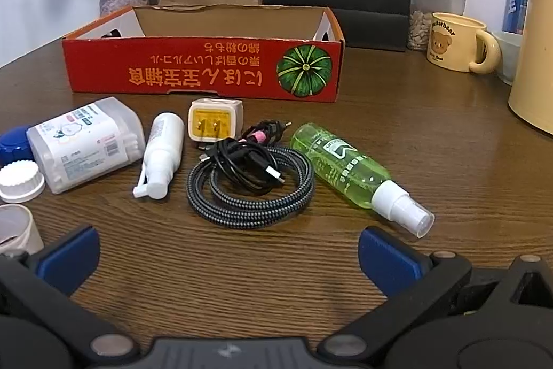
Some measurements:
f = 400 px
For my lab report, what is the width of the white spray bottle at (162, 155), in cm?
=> Just about 2.8 cm.
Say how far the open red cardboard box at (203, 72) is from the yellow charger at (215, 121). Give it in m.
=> Roughly 0.125 m in a straight line.
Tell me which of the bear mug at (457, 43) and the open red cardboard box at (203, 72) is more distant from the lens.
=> It would be the bear mug.
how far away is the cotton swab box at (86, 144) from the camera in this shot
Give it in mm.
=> Close to 278 mm.
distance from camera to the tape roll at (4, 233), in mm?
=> Approximately 228 mm.
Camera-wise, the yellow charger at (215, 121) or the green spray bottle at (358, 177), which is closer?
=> The green spray bottle is nearer the lens.
